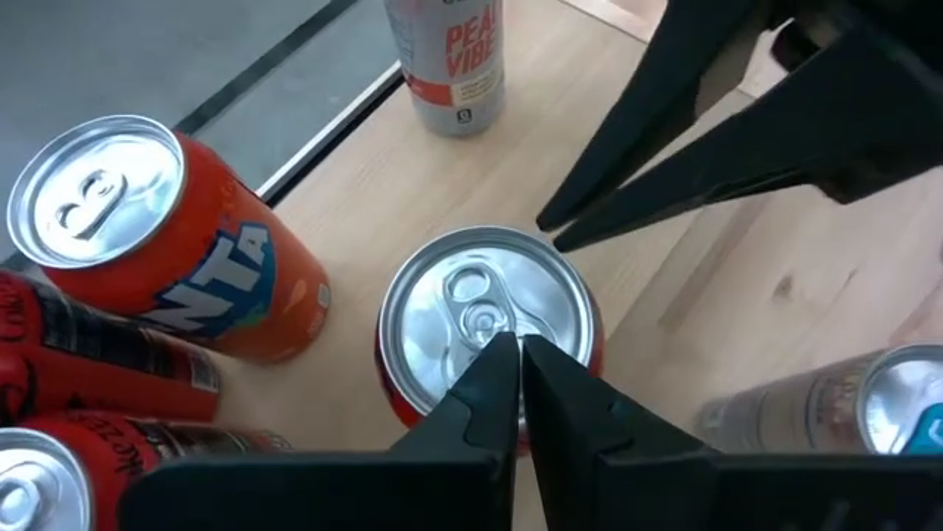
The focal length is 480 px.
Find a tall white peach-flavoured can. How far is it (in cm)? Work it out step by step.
Position in the image: (447, 59)
Endpoints: (401, 68), (503, 68)
Size in the image = 503 − 401 = 102 px
Physical size ≈ 5.3 cm
Depth = focal length × physical size / size in the image = 480 × 5.3 / 102 = 24.9 cm
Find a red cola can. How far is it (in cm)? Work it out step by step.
Position in the image: (486, 319)
Endpoints: (376, 347), (583, 283)
Size in the image = √((583 − 376)² + (347 − 283)²) = 217 px
Physical size ≈ 5.5 cm
Depth = focal length × physical size / size in the image = 480 × 5.5 / 217 = 12.2 cm
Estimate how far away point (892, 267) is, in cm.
28.8
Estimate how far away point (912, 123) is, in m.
0.083
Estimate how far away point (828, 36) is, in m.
0.107
